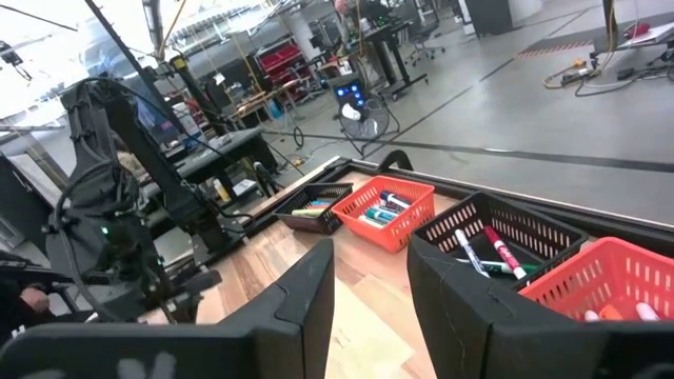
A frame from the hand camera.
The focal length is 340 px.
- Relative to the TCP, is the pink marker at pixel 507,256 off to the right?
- yes
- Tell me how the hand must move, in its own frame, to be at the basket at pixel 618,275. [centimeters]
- You'd move 23cm right, 11cm down and 15cm forward.
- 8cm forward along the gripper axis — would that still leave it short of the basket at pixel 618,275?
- yes
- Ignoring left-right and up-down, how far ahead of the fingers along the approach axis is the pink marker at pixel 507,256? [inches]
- Approx. 9in.
